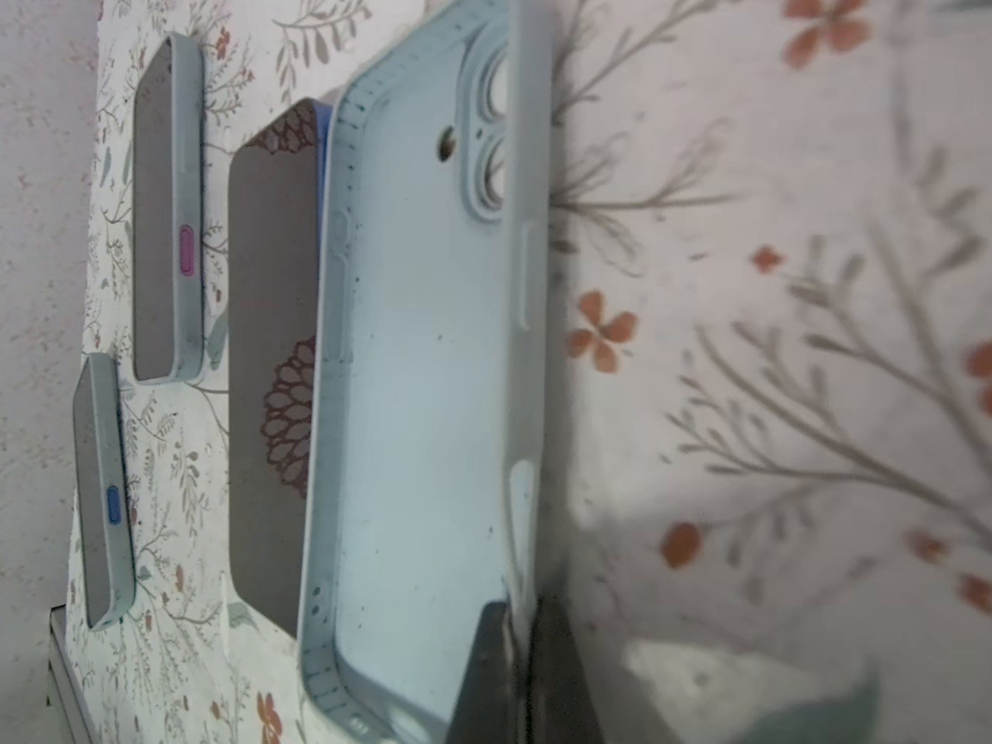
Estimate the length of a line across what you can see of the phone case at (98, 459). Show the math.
Physical size ≈ 14.8 cm
Edge pixels: (90, 355), (112, 622)
Apparent size = sqrt((112 - 90)^2 + (622 - 355)^2) = 268 px
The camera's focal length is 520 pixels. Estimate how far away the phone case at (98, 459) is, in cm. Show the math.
Distance = focal length * physical size / apparent size = 520 * 14.8 / 268 = 28.7 cm
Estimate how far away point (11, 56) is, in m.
0.409
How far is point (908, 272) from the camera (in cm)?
6.5
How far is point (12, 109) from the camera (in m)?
0.412
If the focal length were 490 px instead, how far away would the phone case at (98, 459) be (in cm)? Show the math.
Distance = focal length * physical size / apparent size = 490 * 14.8 / 268 = 27.1 cm
